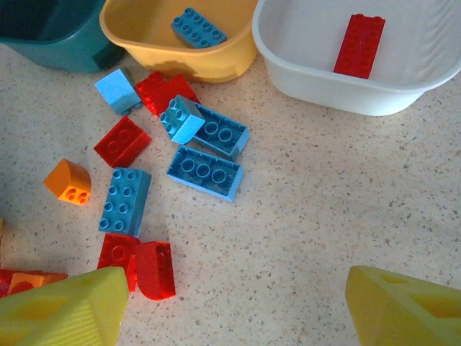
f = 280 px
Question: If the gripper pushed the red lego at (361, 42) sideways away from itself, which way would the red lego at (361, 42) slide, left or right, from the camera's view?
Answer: Right.

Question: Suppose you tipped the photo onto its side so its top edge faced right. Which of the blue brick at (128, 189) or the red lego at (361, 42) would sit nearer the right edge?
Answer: The red lego.

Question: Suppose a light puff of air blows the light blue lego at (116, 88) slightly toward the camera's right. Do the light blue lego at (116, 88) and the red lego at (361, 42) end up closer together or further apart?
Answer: Closer together.

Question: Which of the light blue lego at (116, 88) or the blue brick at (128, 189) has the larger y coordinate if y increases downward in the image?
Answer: The blue brick.

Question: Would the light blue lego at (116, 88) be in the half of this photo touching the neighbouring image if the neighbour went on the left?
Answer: Yes.

